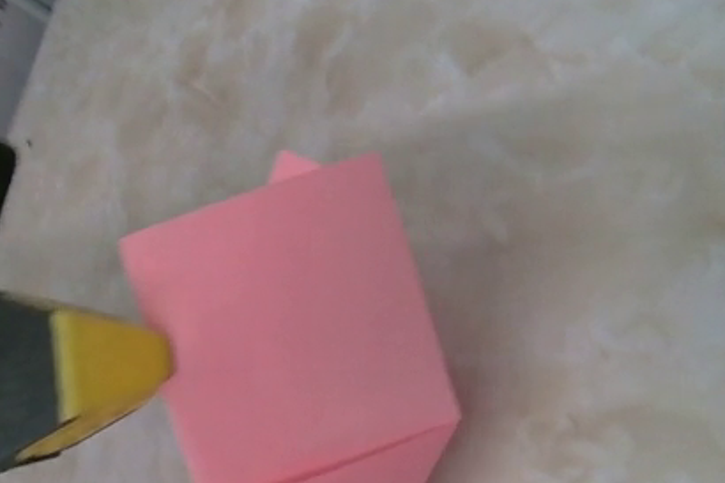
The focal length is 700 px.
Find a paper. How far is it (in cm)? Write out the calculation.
Pixel: (308, 393)
Opposite edges: (190, 467), (449, 385)
Apparent size = sqrt((449 - 190)**2 + (467 - 385)**2) = 272 px
Physical size ~ 8.6 cm
Depth = focal length * physical size / apparent size = 700 * 8.6 / 272 = 22.1 cm
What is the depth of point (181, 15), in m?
0.549
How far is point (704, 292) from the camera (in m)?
0.225
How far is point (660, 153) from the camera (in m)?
0.249
